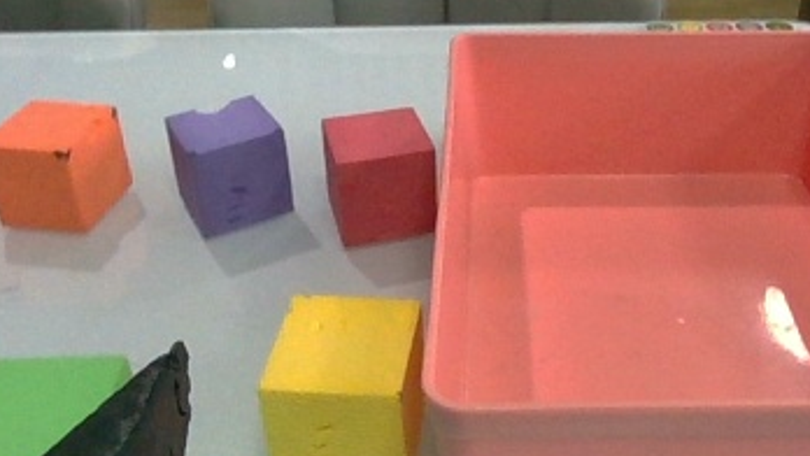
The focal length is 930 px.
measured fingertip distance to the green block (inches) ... 13.1
